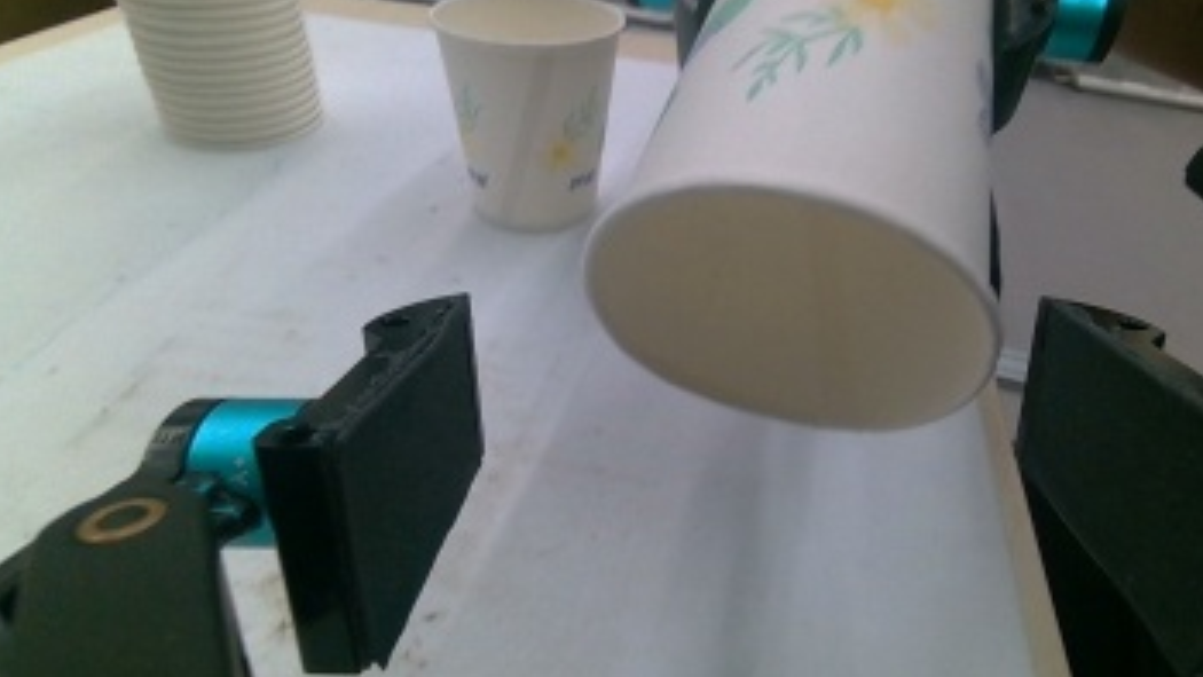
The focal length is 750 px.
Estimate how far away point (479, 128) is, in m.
0.285
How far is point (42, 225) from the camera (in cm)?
28.8
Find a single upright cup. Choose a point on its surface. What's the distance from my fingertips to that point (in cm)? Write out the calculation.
Where the fingertips would meet: at (747, 382), depth ≈ 11.4 cm
Single upright cup: at (534, 104), depth ≈ 27.4 cm
Ahead = object depth - fingertip depth = 27.4 - 11.4 = 16.0 cm
Right of the fingertips ≈ -6.5 cm
Down from the fingertips ≈ -9.1 cm
Distance = sqrt(ahead^2 + right^2 + down^2) = sqrt(16.0^2 + (-6.5)^2 + (-9.1)^2) = 19.5 cm
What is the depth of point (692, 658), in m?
0.174
